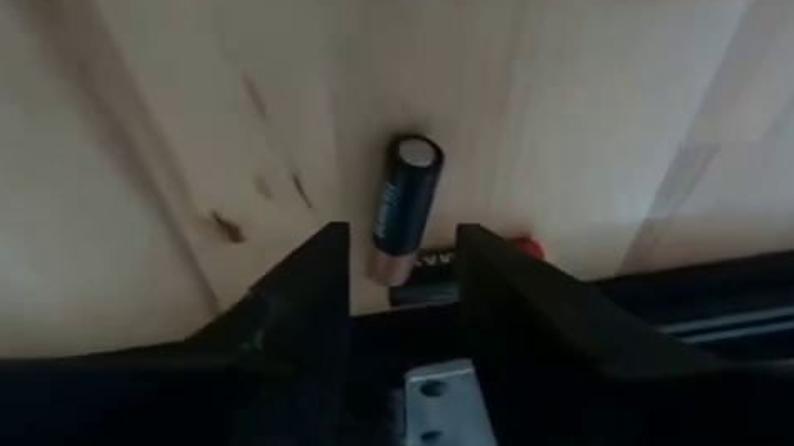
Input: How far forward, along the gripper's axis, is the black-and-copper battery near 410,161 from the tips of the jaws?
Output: Roughly 0.8 in.
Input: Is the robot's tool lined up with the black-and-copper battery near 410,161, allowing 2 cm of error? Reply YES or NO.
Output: YES
